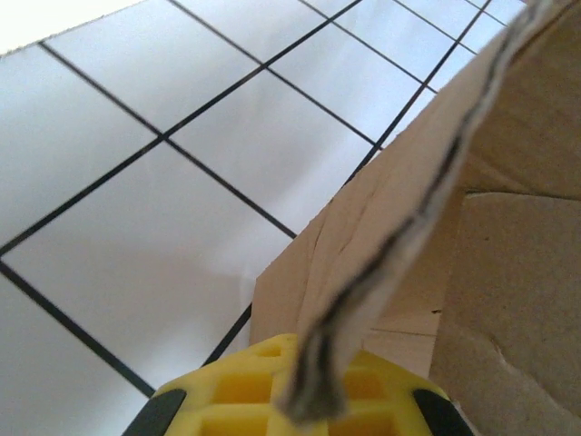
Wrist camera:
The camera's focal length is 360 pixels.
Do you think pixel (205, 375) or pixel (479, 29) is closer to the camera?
Pixel (205, 375).

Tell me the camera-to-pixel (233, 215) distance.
7.6 inches.

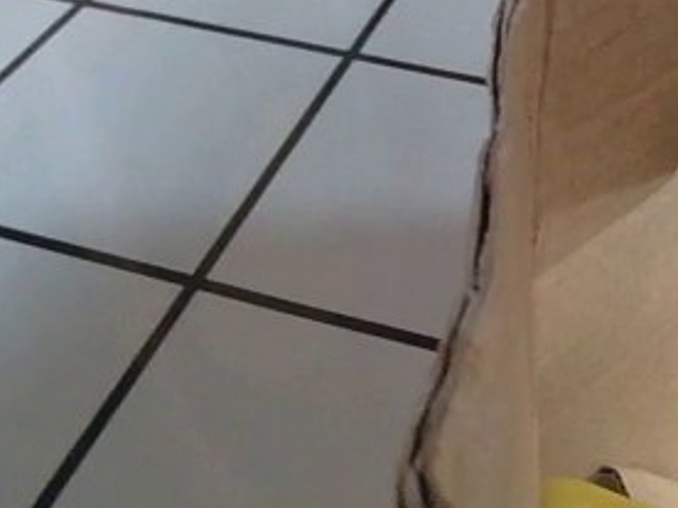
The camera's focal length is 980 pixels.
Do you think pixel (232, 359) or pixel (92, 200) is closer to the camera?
Pixel (232, 359).

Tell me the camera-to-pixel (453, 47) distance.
12.2 inches.

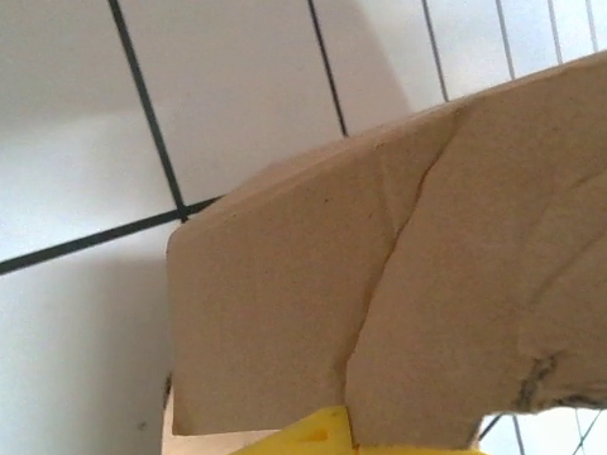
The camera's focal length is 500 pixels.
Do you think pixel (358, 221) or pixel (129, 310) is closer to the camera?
Pixel (358, 221).

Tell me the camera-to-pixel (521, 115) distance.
2.5 inches.

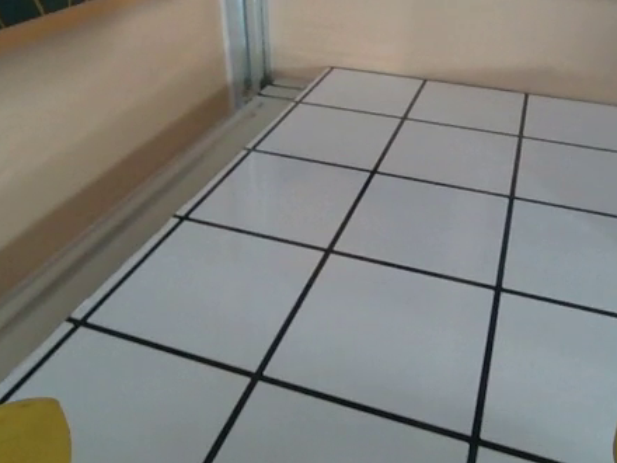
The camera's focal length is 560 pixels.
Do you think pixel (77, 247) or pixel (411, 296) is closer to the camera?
Pixel (411, 296).

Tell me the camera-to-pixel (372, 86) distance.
21.5 inches.

